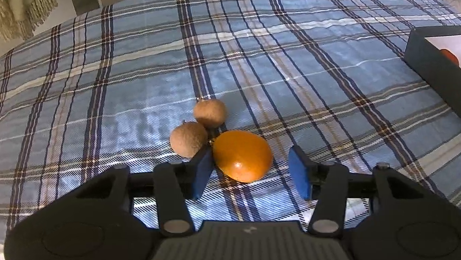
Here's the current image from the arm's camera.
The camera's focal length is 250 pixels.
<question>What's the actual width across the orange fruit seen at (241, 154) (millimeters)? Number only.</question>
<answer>38</answer>
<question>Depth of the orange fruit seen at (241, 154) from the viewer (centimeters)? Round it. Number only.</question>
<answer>15</answer>
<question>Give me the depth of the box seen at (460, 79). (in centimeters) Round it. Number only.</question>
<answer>17</answer>
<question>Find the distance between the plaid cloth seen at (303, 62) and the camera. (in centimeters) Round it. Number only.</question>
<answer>25</answer>
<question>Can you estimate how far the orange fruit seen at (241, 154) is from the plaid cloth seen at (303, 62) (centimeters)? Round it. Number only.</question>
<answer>14</answer>
